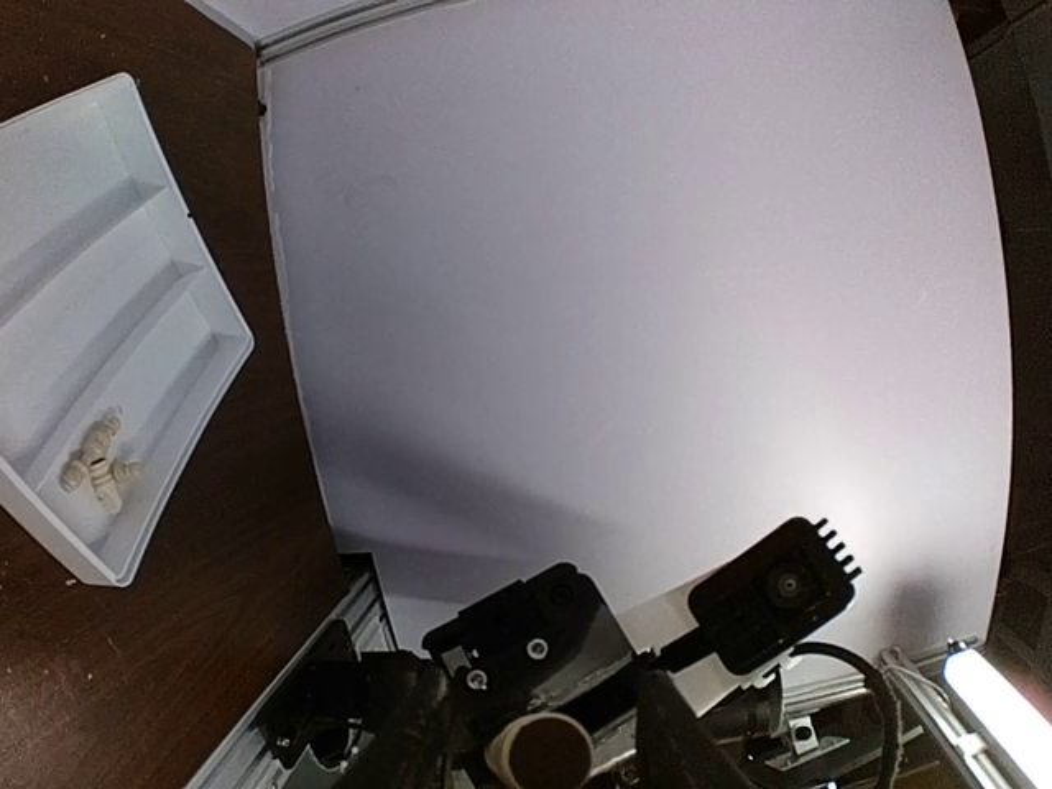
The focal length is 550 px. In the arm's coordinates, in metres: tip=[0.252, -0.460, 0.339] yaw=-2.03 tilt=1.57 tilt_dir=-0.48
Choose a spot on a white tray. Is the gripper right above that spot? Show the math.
White tray: at (122, 324)
Spot straight below the gripper: left of the picture
Offset right in the picture: about -0.072 m, ignoring height (the point only appears right of the landing spot because of the viewpoint)
Offset up in the picture: about 0.268 m
Picture right, in the arm's axes = (cos(yaw), sin(yaw)) = (cos(-2.03), sin(-2.03)) = (-0.443, -0.896)
Picture up, in the arm's axes = (-sin(yaw), cos(yaw)) = (0.896, -0.443)
Move = offset right * picture right + offset up * picture up = -0.072 * (-0.443, -0.896) + 0.268 * (0.896, -0.443) = (0.272, -0.054) m
Target = tip + move = (0.252, -0.460) + (0.272, -0.054) = (0.524, -0.514) m
Length of the move = sqrt(0.272^2 + (-0.054)^2) = 0.277 m
Lined up (within 0.02 m)? 0.277 >= 0.02, so no
